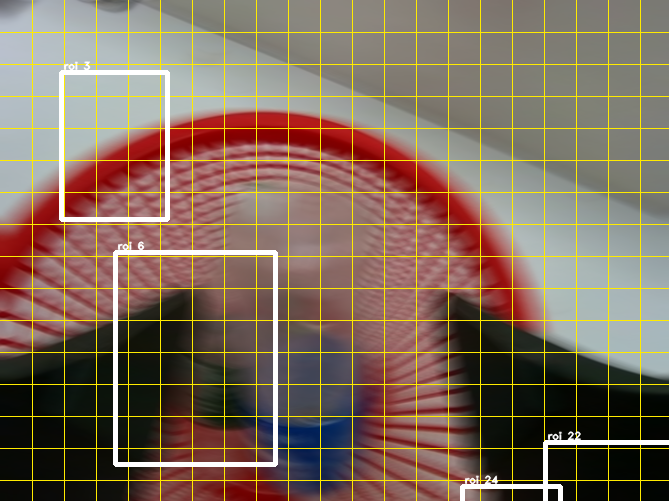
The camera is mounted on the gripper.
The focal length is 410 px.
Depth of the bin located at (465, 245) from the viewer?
approximately 21.9 cm

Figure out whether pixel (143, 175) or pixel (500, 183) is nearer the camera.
pixel (143, 175)

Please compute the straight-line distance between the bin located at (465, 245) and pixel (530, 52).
approximately 30.0 cm

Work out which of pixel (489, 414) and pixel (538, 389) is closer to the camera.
pixel (538, 389)

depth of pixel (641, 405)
approximately 5.2 cm

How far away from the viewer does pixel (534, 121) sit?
approximately 46.5 cm

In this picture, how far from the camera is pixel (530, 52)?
approximately 40.6 cm

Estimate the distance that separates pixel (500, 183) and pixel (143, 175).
approximately 39.8 cm

